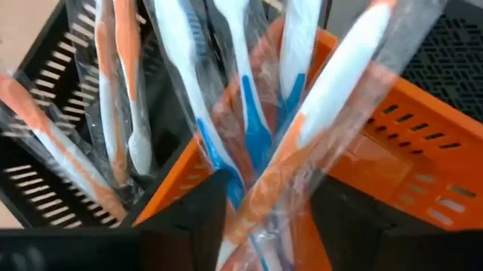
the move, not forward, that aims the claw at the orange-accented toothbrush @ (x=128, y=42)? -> left: 72 mm and up: 57 mm
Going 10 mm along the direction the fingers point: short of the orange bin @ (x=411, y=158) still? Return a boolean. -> true
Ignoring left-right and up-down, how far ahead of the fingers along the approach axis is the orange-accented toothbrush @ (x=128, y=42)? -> roughly 44 mm
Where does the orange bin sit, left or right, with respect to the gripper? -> right
